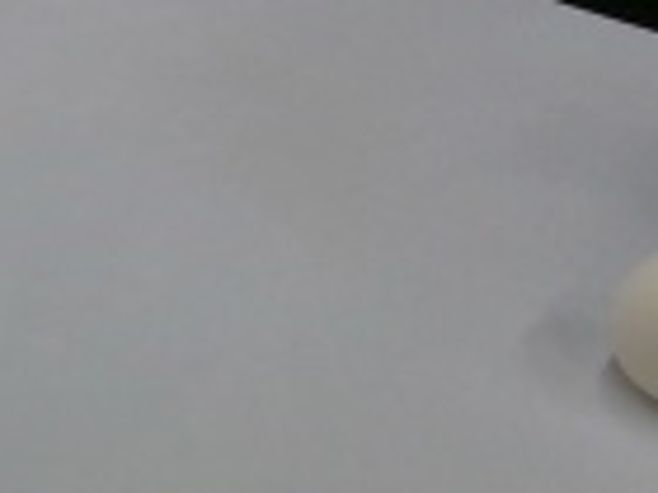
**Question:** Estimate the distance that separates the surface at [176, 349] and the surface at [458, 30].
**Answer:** My estimate is 283 millimetres.

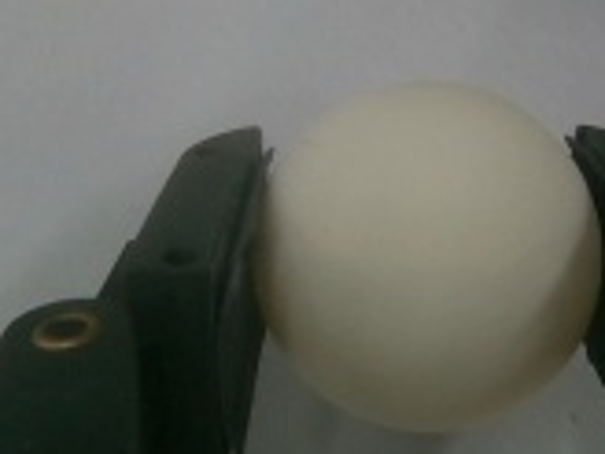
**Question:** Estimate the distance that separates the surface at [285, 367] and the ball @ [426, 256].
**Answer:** My estimate is 50 millimetres.

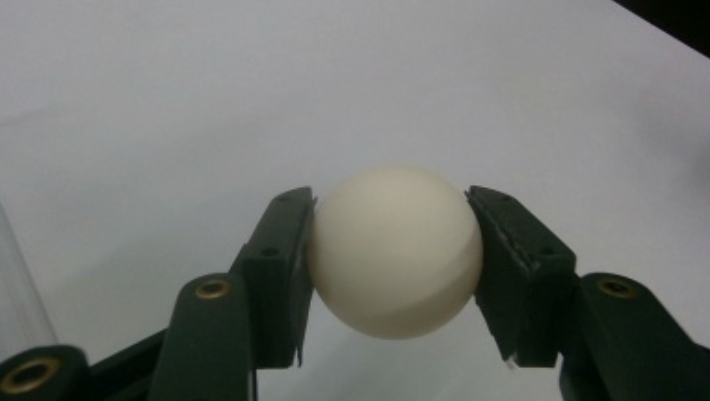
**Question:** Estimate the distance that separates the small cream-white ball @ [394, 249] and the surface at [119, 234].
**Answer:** My estimate is 157 millimetres.

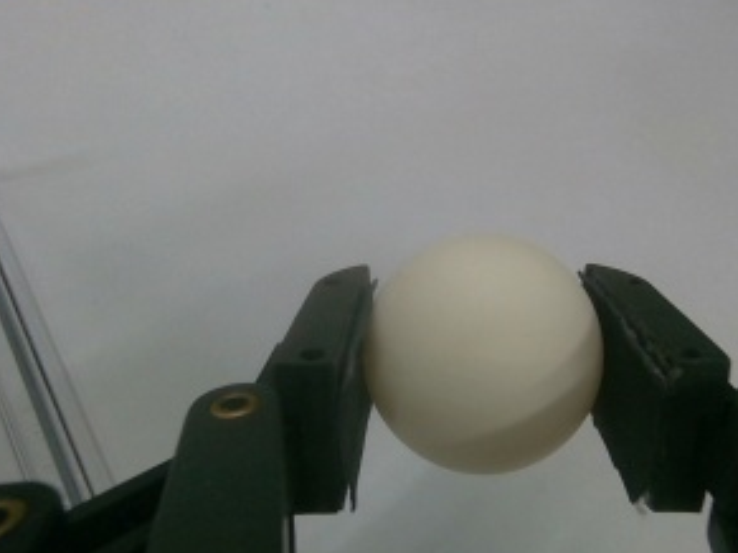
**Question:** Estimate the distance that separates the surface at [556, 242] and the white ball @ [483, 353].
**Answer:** My estimate is 196 millimetres.

